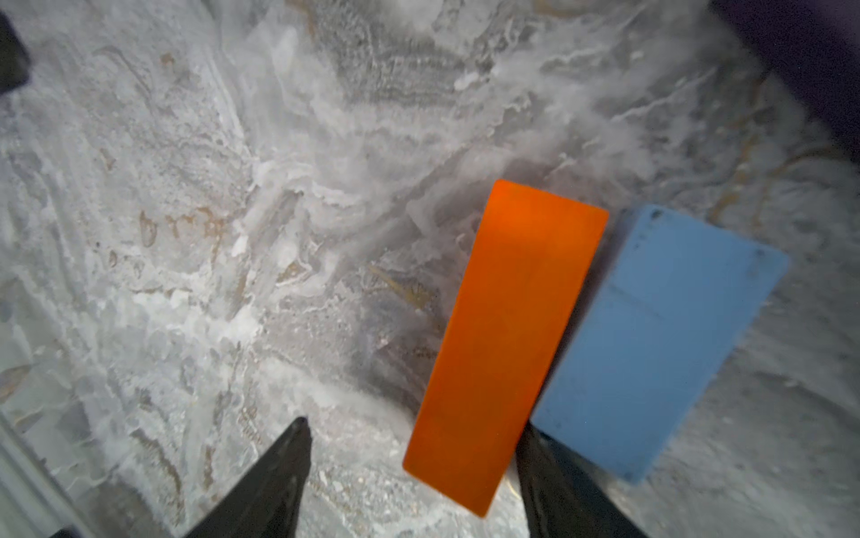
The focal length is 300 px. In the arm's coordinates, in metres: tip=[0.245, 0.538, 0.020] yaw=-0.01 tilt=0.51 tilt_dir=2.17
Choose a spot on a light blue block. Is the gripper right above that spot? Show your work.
Light blue block: pixel (660, 336)
Where the gripper would land: (420, 436)
Error right in the image ≈ 0.059 m
Error up in the image ≈ 0.037 m
Image right, in the arm's axes = (cos(yaw), sin(yaw)) = (cos(-0.01), sin(-0.01)) = (1.000, -0.010)
Image up, in the arm's axes = (-sin(yaw), cos(yaw)) = (0.010, 1.000)
Move = error right × image right + error up × image up = 0.059 × (1.000, -0.010) + 0.037 × (0.010, 1.000) = (0.059, 0.036) m
Target = tip + move = (0.245, 0.538) + (0.059, 0.036) = (0.304, 0.574) m
Distance to move = √(0.059² + 0.036²) = 0.069 m
Lined up (within 0.02 m)? 0.069 ≥ 0.02, so no
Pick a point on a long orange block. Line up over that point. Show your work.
Long orange block: pixel (506, 336)
Where the gripper would land: (420, 436)
Error right in the image ≈ 0.026 m
Error up in the image ≈ 0.033 m
Image right, in the arm's axes = (cos(yaw), sin(yaw)) = (cos(-0.01), sin(-0.01)) = (1.000, -0.010)
Image up, in the arm's axes = (-sin(yaw), cos(yaw)) = (0.010, 1.000)
Move = error right × image right + error up × image up = 0.026 × (1.000, -0.010) + 0.033 × (0.010, 1.000) = (0.026, 0.033) m
Target = tip + move = (0.245, 0.538) + (0.026, 0.033) = (0.271, 0.571) m
Distance to move = √(0.026² + 0.033²) = 0.042 m
Already lined up (within 0.02 m)? 0.042 ≥ 0.02, so no
